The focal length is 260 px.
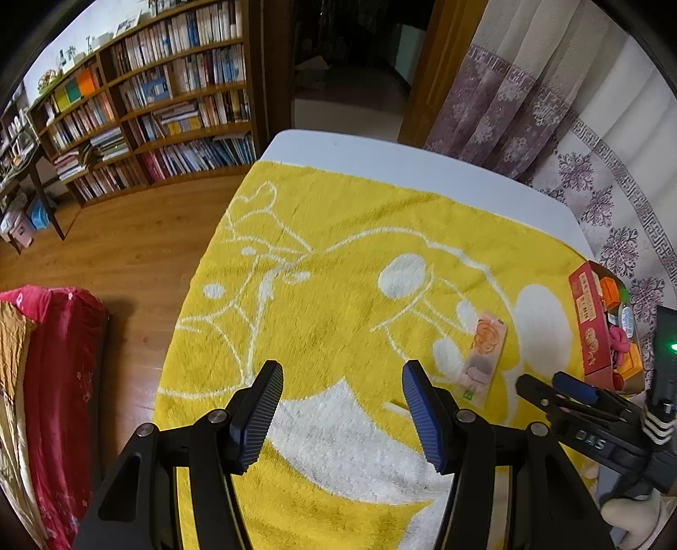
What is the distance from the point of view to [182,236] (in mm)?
1102

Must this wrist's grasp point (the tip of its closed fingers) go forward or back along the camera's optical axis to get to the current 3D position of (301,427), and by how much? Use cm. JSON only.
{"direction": "forward", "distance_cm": 8.9}

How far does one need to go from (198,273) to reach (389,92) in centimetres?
301.4

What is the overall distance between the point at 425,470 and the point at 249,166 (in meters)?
1.582

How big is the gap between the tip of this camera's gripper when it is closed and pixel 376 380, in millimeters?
131

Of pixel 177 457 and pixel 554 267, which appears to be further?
pixel 554 267

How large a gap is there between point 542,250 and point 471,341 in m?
0.273

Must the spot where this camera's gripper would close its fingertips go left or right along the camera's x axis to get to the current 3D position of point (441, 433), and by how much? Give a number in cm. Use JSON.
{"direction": "right", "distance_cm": 3.1}

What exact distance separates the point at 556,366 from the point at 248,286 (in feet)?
1.399

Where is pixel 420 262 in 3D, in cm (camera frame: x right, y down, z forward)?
(9.9, -4.4, 32.1)

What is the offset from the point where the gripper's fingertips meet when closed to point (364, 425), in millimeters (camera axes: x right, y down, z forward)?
(21, 87, 96)

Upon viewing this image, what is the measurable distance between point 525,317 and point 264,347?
0.341 m

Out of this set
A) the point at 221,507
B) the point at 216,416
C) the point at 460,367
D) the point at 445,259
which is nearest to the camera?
the point at 221,507

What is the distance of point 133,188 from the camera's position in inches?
47.00

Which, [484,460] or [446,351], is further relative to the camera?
[446,351]

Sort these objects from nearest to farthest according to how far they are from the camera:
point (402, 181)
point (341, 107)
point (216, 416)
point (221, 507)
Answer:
1. point (221, 507)
2. point (216, 416)
3. point (402, 181)
4. point (341, 107)

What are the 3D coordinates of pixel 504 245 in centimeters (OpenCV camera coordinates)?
(26.6, -8.6, 36.1)

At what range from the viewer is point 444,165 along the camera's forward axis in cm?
45.7

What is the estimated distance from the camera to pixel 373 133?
5.413 ft

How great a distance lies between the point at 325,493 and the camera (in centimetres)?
19.0

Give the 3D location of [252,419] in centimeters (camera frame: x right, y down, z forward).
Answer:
(-3.0, 4.1, 7.7)

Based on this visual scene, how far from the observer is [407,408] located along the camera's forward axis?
238 mm

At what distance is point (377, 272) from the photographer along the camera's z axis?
1.009 feet

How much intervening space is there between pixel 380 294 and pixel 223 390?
0.650 ft

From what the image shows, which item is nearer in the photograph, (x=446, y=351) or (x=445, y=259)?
(x=446, y=351)

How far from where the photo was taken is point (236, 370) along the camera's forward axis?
0.780 feet

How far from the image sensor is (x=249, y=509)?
0.173m
